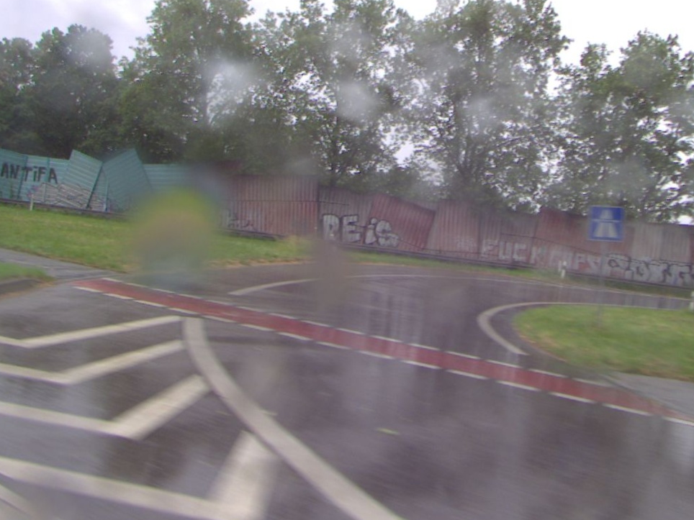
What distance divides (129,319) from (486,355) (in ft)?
18.4

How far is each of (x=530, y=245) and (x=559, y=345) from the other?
121ft

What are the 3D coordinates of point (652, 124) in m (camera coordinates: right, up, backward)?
(20.90, 8.88, -46.89)

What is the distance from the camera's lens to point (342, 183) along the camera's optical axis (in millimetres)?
57106

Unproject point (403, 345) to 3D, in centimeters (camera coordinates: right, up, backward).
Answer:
(92, -133, -1141)

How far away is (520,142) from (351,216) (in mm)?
12976

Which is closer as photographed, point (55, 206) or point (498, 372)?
point (498, 372)

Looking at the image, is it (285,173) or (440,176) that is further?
(285,173)

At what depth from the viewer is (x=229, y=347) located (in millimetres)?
8966

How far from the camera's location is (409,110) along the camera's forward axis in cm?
4755

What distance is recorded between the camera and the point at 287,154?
5489 cm

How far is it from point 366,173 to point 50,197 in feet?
79.8

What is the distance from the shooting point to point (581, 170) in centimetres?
4948

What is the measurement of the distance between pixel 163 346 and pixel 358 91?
42.9m

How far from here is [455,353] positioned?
11.5m

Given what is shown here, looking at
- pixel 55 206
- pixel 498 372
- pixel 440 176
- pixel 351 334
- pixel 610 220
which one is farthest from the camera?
pixel 55 206

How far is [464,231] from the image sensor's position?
4959cm

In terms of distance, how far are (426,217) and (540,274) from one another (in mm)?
11915

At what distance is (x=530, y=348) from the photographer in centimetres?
1384

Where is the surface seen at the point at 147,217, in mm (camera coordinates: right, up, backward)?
(-14413, 2999, -52967)

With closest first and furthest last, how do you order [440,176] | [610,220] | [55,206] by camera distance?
[610,220]
[440,176]
[55,206]

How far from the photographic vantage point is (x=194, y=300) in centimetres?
1338

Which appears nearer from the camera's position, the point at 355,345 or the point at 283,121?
the point at 355,345
